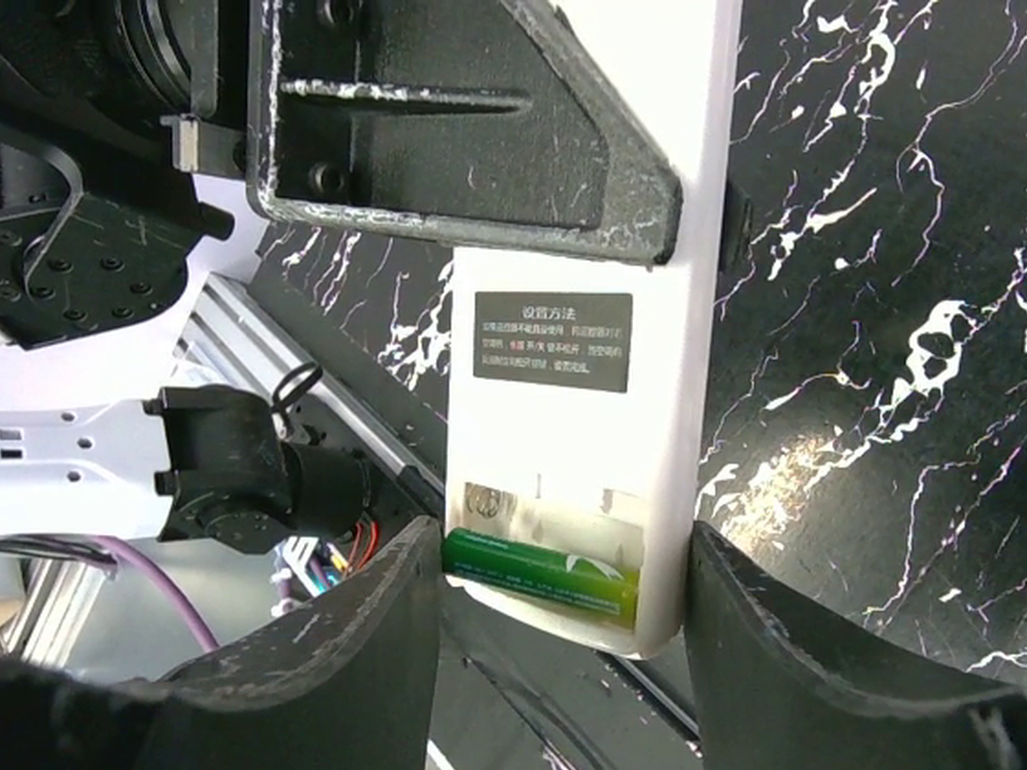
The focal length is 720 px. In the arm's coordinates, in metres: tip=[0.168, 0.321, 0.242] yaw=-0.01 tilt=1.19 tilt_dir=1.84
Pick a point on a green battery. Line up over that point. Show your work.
Green battery: at (578, 582)
Where the gripper would land: (567, 541)
Gap right in the image: about 0.012 m
Gap up in the image: about -0.010 m
Image right, in the arm's axes = (cos(yaw), sin(yaw)) = (cos(-0.01), sin(-0.01)) = (1.000, -0.010)
Image up, in the arm's axes = (-sin(yaw), cos(yaw)) = (0.010, 1.000)
Move = gap right * image right + gap up * image up = 0.012 * (1.000, -0.010) + (-0.010) * (0.010, 1.000) = (0.012, -0.010) m
Target = tip + move = (0.168, 0.321) + (0.012, -0.010) = (0.180, 0.311) m
Distance to move = sqrt(0.012^2 + (-0.010)^2) = 0.016 m
Lined up already (within 0.02 m)? 0.016 < 0.02, so yes
